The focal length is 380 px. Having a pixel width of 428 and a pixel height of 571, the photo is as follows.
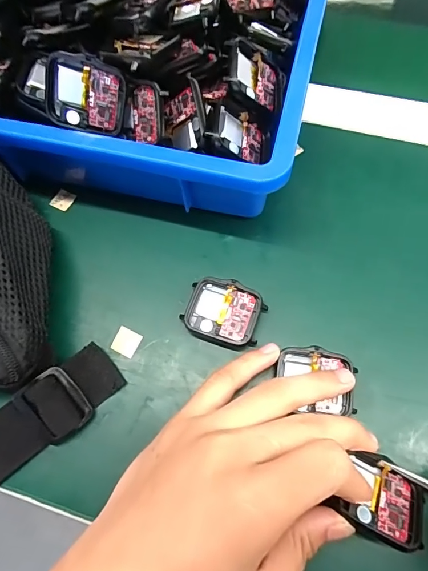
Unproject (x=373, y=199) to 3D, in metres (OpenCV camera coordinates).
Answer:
(0.112, -0.060, 0.266)

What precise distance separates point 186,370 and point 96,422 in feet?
0.200

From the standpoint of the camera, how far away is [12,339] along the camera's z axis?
20.5 centimetres

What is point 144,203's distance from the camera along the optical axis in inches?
11.10

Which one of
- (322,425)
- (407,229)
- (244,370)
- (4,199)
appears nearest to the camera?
(322,425)

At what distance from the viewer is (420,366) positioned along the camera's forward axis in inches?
8.82

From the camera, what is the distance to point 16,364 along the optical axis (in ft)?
0.670

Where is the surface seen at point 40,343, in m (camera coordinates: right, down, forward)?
(-0.099, 0.033, 0.216)

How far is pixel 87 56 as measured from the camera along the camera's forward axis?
20.1 centimetres

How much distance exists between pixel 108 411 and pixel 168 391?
0.037 m

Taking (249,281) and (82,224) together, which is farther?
(82,224)

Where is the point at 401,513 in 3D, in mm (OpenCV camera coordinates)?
(93, 113, 189)

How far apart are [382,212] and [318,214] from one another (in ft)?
0.141

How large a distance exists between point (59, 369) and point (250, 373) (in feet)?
0.360

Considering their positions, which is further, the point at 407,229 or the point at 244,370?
the point at 407,229

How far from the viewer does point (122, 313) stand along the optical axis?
250 mm

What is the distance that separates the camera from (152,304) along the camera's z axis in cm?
25.2

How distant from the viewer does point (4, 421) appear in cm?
21.5

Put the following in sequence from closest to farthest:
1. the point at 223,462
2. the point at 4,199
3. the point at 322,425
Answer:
the point at 223,462
the point at 322,425
the point at 4,199

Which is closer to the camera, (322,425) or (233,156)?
(322,425)

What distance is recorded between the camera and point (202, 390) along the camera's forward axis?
8.16 inches

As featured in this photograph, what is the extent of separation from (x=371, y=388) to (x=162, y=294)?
0.141 metres

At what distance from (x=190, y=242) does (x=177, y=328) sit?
0.204 ft
